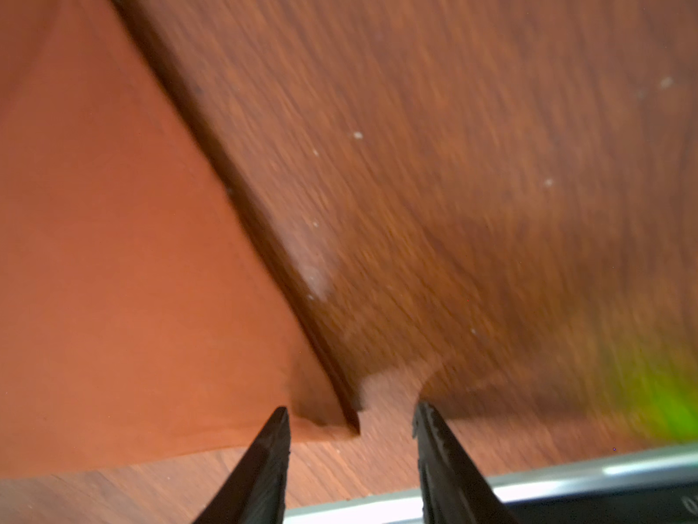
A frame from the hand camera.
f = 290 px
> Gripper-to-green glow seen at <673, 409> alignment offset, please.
Adjust 0.085m to the right and 0.018m up.
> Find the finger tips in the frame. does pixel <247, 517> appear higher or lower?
In the frame, pixel <247, 517> appears lower than the finger tips.
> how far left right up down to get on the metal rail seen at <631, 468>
I'd say 0.085m to the right and 0.008m down.
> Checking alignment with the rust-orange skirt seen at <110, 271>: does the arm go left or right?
Should be left.
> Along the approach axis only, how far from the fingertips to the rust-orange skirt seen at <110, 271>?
Roughly 0.019m.
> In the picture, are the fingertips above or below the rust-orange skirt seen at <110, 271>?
In the picture, the fingertips are below the rust-orange skirt seen at <110, 271>.
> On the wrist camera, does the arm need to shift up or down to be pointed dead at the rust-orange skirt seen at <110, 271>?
Up, as the camera sees it.
